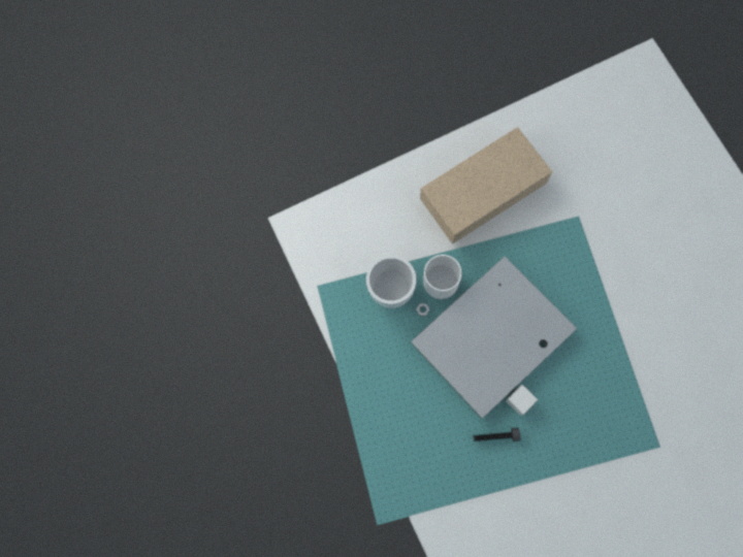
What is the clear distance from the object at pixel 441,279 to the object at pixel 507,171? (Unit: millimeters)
34 mm.
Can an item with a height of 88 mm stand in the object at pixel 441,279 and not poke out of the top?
No.
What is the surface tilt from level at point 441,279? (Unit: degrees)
0 degrees.
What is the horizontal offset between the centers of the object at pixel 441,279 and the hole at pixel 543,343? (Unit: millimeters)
167 mm.
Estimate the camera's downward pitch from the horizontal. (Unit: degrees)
76 degrees.
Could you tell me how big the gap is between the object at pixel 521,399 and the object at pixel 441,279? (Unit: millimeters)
159 mm.
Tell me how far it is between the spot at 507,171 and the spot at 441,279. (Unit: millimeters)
181 mm.
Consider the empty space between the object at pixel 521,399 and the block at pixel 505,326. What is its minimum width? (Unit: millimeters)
4 mm.
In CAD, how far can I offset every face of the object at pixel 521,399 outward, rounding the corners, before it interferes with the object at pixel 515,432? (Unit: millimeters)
18 mm.
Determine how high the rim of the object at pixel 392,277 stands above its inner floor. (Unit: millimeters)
52 mm.
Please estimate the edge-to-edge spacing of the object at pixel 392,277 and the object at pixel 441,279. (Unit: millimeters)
12 mm.
